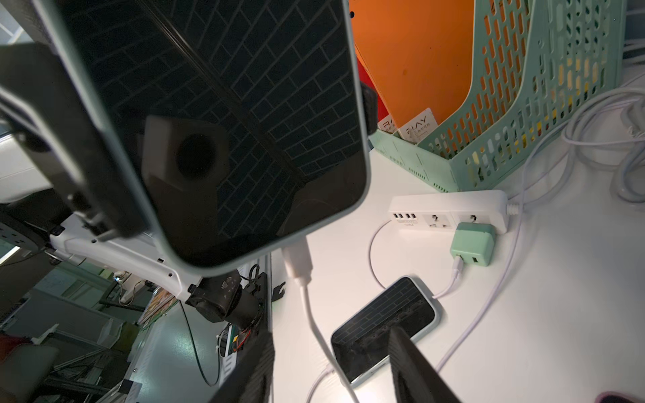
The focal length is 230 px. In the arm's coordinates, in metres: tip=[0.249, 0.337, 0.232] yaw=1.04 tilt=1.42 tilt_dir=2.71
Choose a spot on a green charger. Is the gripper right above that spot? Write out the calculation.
Green charger: pixel (473, 241)
Going straight down, the gripper lands at: (325, 336)
Offset right in the picture ≈ 0.098 m
Offset up in the picture ≈ 0.154 m
Picture right, in the arm's axes = (cos(yaw), sin(yaw)) = (cos(1.04), sin(1.04)) = (0.506, 0.862)
Picture up, in the arm's axes = (-sin(yaw), cos(yaw)) = (-0.862, 0.506)
Move = offset right × picture right + offset up × picture up = 0.098 × (0.506, 0.862) + 0.154 × (-0.862, 0.506) = (-0.083, 0.162) m
New position = tip + move = (0.249, 0.337) + (-0.083, 0.162) = (0.166, 0.499) m
Length of the move = √((-0.083)² + 0.162²) = 0.182 m
Lined up (within 0.02 m)? 0.182 ≥ 0.02, so no
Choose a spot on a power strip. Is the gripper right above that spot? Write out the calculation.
Power strip: pixel (435, 212)
Going straight down, the gripper lands at: (325, 336)
Offset right in the picture ≈ 0.075 m
Offset up in the picture ≈ 0.204 m
Picture right, in the arm's axes = (cos(yaw), sin(yaw)) = (cos(1.04), sin(1.04)) = (0.506, 0.862)
Picture up, in the arm's axes = (-sin(yaw), cos(yaw)) = (-0.862, 0.506)
Move = offset right × picture right + offset up × picture up = 0.075 × (0.506, 0.862) + 0.204 × (-0.862, 0.506) = (-0.138, 0.168) m
New position = tip + move = (0.249, 0.337) + (-0.138, 0.168) = (0.111, 0.505) m
Length of the move = √((-0.138)² + 0.168²) = 0.217 m
Lined up (within 0.02 m)? 0.217 ≥ 0.02, so no
